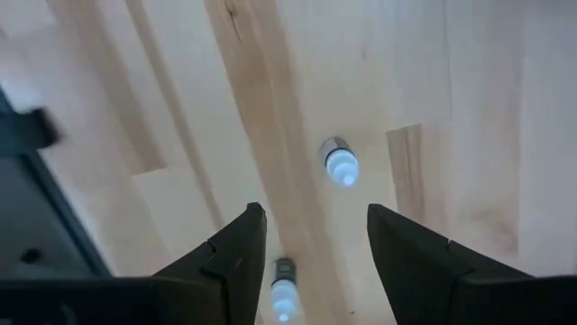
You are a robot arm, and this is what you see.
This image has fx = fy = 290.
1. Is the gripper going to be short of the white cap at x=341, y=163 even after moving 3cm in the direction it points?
Yep
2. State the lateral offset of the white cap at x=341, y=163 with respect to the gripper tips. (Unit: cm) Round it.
2cm right
